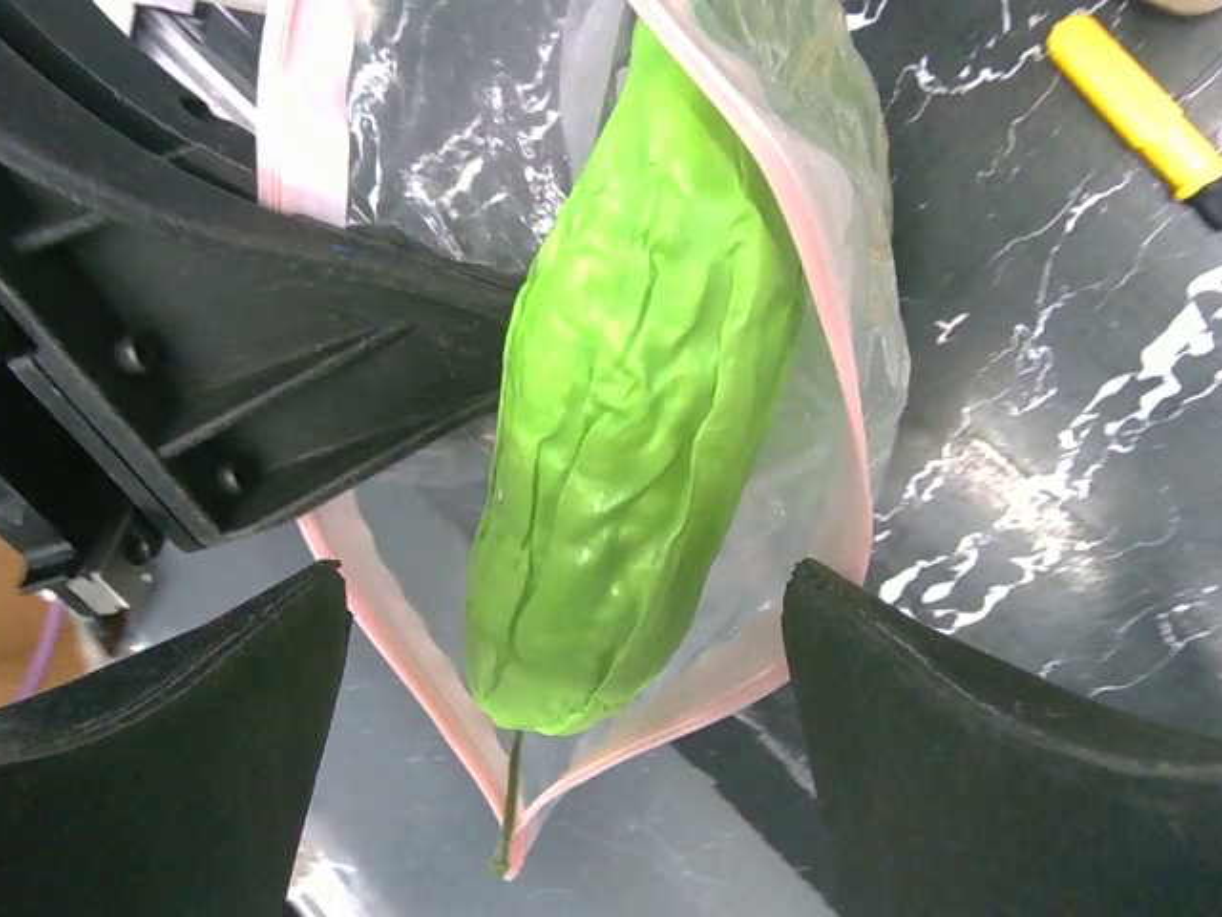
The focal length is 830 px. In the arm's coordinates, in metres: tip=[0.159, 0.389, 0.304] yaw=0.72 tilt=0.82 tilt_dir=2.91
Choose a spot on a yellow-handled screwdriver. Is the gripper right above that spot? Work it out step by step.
Yellow-handled screwdriver: pixel (1121, 90)
Where the gripper would land: (563, 572)
Gap right in the picture ≈ 0.080 m
Gap up in the picture ≈ 0.119 m
Picture right, in the arm's axes = (cos(yaw), sin(yaw)) = (cos(0.72), sin(0.72)) = (0.752, 0.659)
Picture up, in the arm's axes = (-sin(yaw), cos(yaw)) = (-0.659, 0.752)
Move = gap right × picture right + gap up × picture up = 0.080 × (0.752, 0.659) + 0.119 × (-0.659, 0.752) = (-0.018, 0.142) m
Target = tip + move = (0.159, 0.389) + (-0.018, 0.142) = (0.141, 0.531) m
Distance to move = √((-0.018)² + 0.142²) = 0.143 m
Lined up (within 0.02 m)? 0.143 ≥ 0.02, so no
